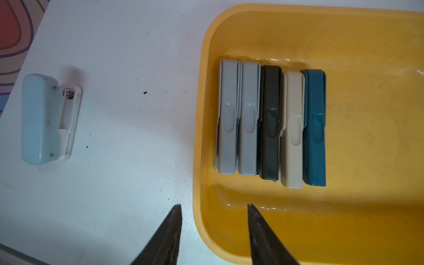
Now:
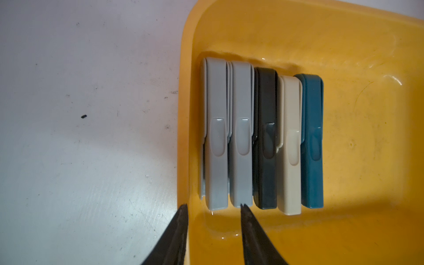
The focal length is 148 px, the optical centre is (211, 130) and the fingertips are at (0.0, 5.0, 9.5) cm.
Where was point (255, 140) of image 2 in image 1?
[260, 122]
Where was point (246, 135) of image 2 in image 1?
[252, 118]
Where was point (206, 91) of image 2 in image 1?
[222, 82]
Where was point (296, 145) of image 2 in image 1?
[297, 128]
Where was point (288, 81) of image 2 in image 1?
[291, 75]
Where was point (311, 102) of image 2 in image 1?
[314, 91]
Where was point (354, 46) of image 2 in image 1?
[361, 41]
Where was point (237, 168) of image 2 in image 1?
[244, 143]
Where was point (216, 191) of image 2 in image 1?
[225, 159]
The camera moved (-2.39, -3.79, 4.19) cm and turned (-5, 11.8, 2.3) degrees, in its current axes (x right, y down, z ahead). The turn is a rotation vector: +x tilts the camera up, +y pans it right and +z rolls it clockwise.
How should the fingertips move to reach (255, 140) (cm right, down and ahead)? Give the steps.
Match in image 1: (260, 122)
Lens distortion: small
With the camera's turn undone = (260, 122) rotated by (5, -11.8, -2.3) degrees = (228, 108)
Disparity in y = 108 - 140 = -32 px
Pixels from centre = 108 - 130 = -22 px
Depth = (focal length * move down - pixels from centre * move ahead) / disparity = (148 * (-3.79) - (-22) * 4.19) / (-32) = (-560.92 - (-92.18)) / (-32) = -468.74 / (-32) = 14.6 cm
Right of the camera = (x - centre x) * depth / focal length = (255 - 211) * 14.6 / 148 = 4.3 cm
Down from the camera = (y - centre y) * depth / focal length = (140 - 130) * 14.6 / 148 = 1.0 cm
Offset = (right, down, depth) - fingertips = (4.3, 1.0, 14.6) - (0.0, 5.0, 9.5) = (4.3, -4.0, 5.1) cm
Between the fingers? no
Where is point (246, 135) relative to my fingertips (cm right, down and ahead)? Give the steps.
Match in image 1: (252, 118)
Lens distortion: small
With the camera's turn undone = (252, 118) rotated by (5, -11.8, -2.3) degrees = (220, 104)
Disparity in y = 104 - 135 = -31 px
Pixels from centre = 104 - 130 = -26 px
Depth = (focal length * move down - pixels from centre * move ahead) / disparity = (148 * (-3.79) - (-26) * 4.19) / (-31) = (-560.92 - (-108.94)) / (-31) = -451.98 / (-31) = 14.6 cm
Right of the camera = (x - centre x) * depth / focal length = (246 - 211) * 14.6 / 148 = 3.5 cm
Down from the camera = (y - centre y) * depth / focal length = (135 - 130) * 14.6 / 148 = 0.5 cm
Offset = (right, down, depth) - fingertips = (3.5, 0.5, 14.6) - (0.0, 5.0, 9.5) = (3.5, -4.5, 5.1) cm
Between the fingers? no
